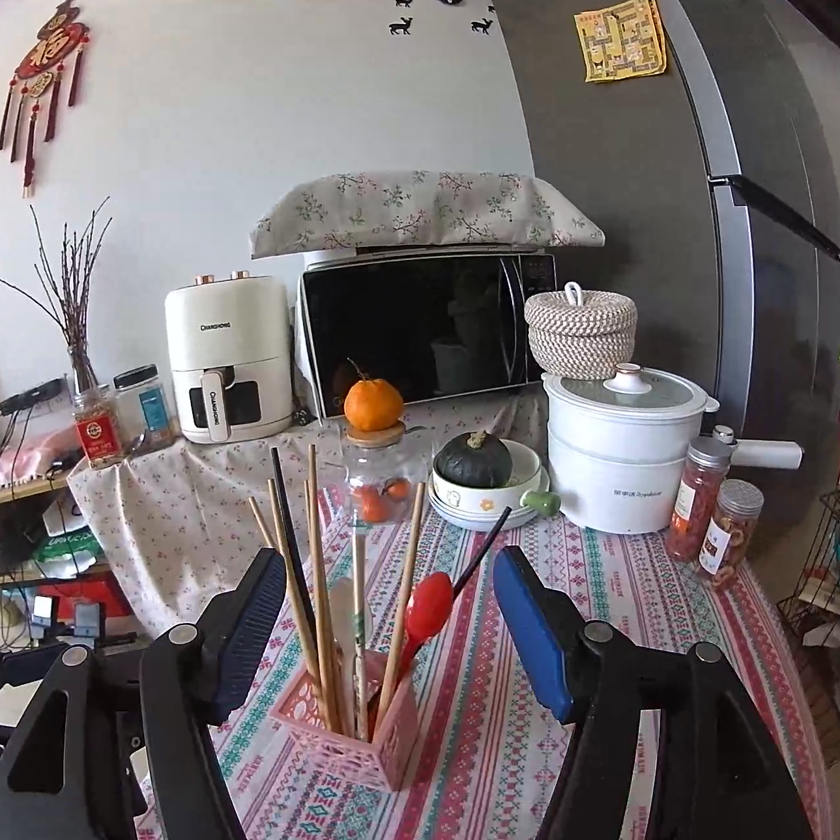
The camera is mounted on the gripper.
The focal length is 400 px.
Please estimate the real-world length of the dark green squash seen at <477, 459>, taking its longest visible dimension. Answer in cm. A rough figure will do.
10 cm

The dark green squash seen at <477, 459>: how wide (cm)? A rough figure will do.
7 cm

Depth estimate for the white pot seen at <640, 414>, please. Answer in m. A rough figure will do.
0.37 m

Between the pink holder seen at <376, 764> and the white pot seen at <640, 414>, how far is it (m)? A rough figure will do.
0.41 m

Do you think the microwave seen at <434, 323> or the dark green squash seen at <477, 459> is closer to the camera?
the dark green squash

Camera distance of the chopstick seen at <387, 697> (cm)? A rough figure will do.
22 cm

